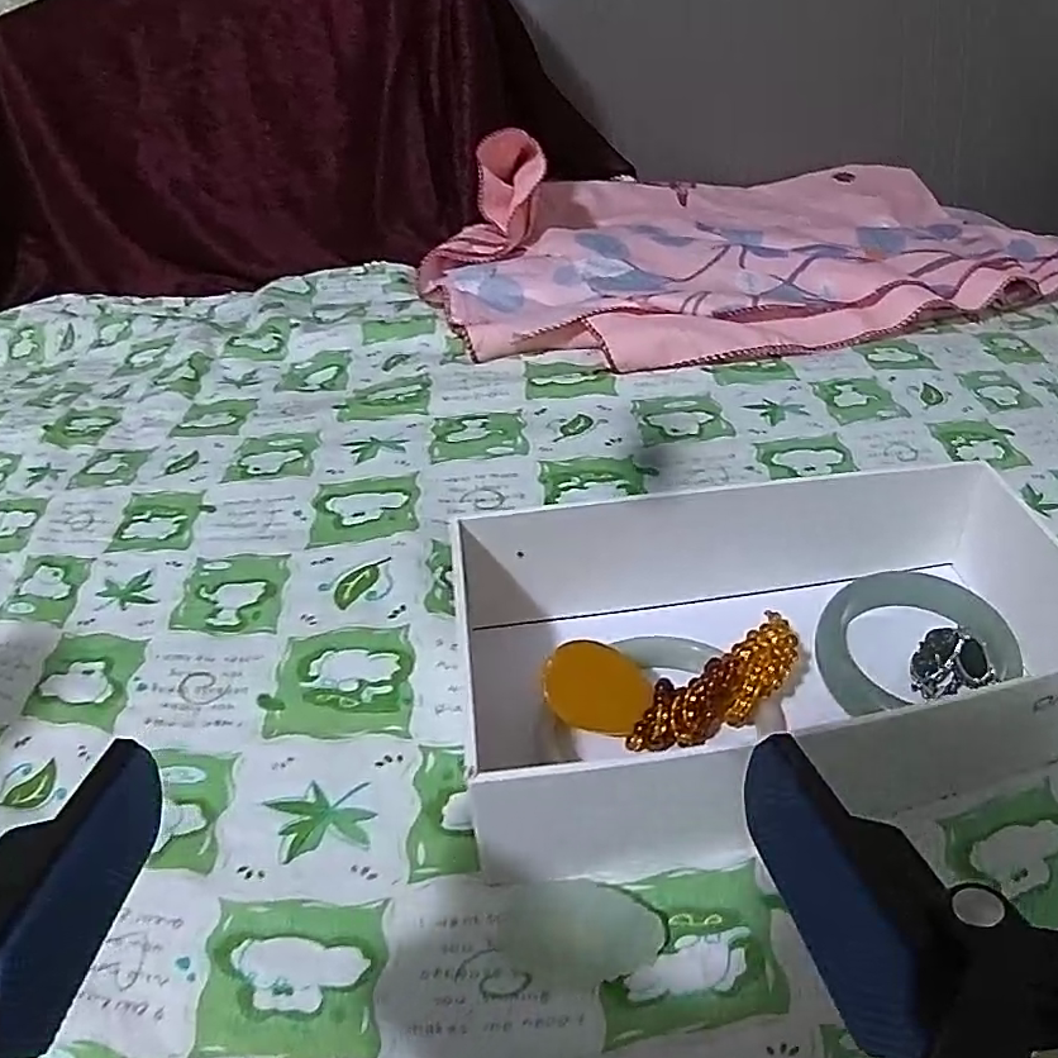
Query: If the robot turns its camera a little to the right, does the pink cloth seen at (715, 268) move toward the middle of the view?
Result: yes
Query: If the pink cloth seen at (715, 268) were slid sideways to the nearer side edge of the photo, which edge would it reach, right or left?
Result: right
